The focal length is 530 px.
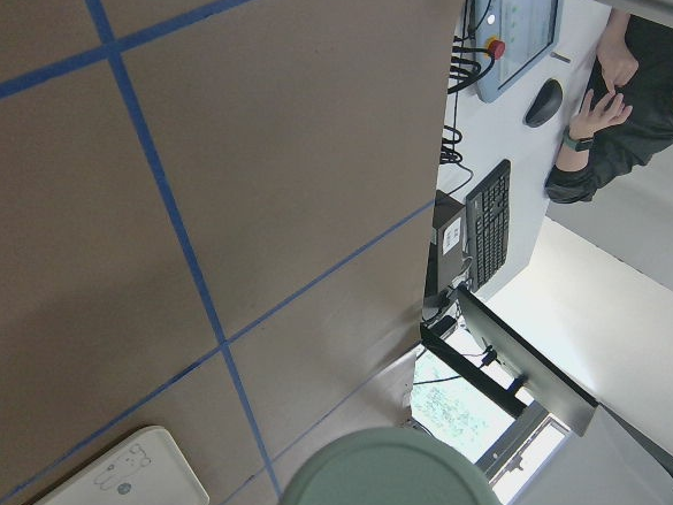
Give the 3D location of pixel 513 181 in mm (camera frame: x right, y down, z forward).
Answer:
(437, -176, 1307)

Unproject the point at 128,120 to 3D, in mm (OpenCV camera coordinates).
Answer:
(-165, -105, 427)

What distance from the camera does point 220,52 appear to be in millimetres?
448

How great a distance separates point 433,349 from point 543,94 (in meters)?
0.629

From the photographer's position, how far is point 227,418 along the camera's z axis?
2.579 feet

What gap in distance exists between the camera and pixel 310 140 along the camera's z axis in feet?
1.902

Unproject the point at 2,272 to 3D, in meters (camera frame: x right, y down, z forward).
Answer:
(-0.263, 0.015, 0.427)

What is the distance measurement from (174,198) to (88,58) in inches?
5.93

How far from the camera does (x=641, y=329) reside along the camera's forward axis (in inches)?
92.61

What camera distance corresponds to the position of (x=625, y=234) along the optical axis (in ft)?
7.467

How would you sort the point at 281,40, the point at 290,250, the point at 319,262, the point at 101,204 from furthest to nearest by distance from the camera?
the point at 319,262, the point at 290,250, the point at 281,40, the point at 101,204

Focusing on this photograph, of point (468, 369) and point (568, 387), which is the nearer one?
point (568, 387)

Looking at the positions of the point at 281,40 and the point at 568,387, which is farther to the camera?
the point at 568,387

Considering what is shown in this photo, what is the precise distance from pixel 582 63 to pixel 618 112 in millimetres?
176

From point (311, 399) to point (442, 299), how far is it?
49.3 cm

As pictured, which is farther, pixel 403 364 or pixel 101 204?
pixel 403 364

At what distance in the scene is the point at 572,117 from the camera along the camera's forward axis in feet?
4.431

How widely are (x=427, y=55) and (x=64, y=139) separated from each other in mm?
417

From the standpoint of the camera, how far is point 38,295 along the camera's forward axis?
0.461 metres

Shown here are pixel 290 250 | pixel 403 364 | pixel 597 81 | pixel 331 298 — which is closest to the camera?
pixel 290 250

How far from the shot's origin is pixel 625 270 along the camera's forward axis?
224.2cm

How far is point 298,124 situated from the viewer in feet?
1.820

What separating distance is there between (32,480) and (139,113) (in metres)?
0.424
